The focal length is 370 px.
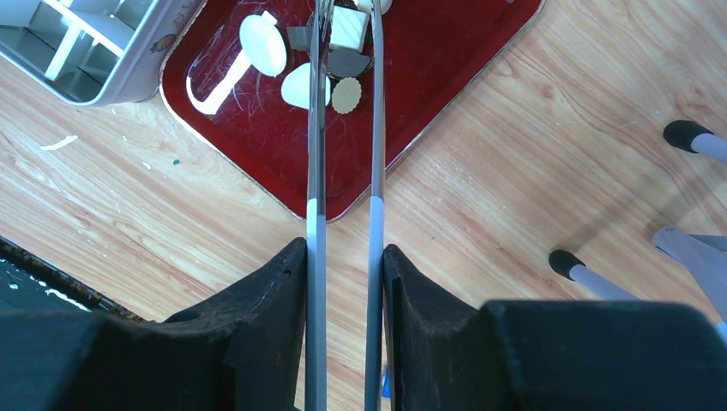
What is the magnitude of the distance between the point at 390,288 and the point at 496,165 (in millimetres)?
219

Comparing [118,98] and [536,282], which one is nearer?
[118,98]

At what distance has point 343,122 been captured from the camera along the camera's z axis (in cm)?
27.8

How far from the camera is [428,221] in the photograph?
30.4 cm

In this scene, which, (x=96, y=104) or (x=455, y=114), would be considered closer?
(x=96, y=104)

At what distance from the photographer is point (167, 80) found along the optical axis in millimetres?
259

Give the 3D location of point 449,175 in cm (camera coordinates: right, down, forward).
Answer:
(7.1, -2.2, 29.1)

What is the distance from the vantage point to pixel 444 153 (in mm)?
286

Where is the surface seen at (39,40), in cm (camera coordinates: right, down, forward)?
(-23.2, -11.8, 26.3)

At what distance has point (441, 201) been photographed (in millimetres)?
298

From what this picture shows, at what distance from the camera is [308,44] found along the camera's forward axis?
245mm

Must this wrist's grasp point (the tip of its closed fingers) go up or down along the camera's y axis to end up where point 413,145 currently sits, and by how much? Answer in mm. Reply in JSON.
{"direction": "up", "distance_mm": 62}

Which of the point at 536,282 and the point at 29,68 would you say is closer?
the point at 29,68

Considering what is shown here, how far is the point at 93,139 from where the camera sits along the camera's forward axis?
29.2 centimetres

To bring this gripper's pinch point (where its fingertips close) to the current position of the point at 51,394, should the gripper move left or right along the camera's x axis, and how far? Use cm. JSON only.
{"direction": "left", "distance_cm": 1.9}

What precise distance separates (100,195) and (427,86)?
282mm

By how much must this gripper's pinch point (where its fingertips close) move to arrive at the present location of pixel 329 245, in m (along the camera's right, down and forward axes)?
(-0.020, 0.018, 0.165)

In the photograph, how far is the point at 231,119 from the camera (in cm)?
28.0

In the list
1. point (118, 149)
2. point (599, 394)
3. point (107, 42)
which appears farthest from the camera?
point (118, 149)

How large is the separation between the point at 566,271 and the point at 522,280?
0.127ft

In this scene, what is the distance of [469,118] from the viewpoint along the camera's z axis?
277 millimetres

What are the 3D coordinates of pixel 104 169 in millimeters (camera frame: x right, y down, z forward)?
(-210, -28, 299)

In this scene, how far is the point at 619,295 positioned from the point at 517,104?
14.9 cm

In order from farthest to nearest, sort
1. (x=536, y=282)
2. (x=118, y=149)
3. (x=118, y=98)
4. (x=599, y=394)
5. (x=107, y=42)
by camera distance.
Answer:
(x=536, y=282)
(x=118, y=149)
(x=118, y=98)
(x=107, y=42)
(x=599, y=394)

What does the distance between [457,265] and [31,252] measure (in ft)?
1.24

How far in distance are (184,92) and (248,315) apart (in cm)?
24.8

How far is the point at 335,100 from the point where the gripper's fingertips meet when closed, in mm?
141
